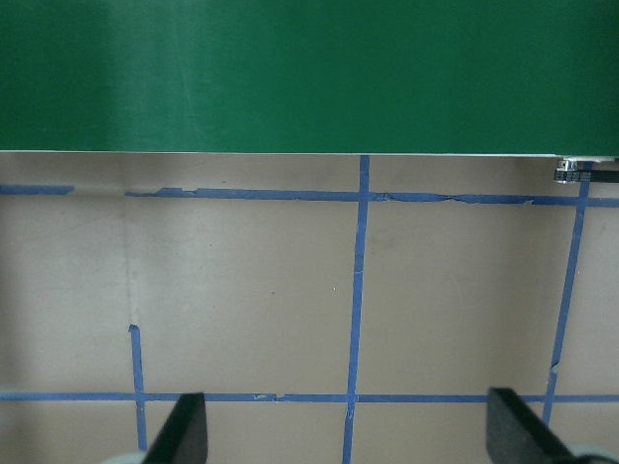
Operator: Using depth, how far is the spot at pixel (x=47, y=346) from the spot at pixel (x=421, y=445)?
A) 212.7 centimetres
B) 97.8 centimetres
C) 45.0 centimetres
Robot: C) 45.0 centimetres
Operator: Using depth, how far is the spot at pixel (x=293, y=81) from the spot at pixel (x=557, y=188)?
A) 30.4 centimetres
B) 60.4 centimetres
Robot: A) 30.4 centimetres
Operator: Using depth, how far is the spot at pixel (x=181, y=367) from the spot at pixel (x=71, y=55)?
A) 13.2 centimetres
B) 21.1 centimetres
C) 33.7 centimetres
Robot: C) 33.7 centimetres
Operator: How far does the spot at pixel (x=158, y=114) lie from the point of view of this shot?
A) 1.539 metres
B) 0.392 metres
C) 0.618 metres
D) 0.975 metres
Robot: B) 0.392 metres
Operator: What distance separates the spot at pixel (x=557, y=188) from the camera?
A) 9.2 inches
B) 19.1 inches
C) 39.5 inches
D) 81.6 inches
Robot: B) 19.1 inches
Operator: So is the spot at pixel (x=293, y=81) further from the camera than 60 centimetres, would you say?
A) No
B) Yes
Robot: A) No
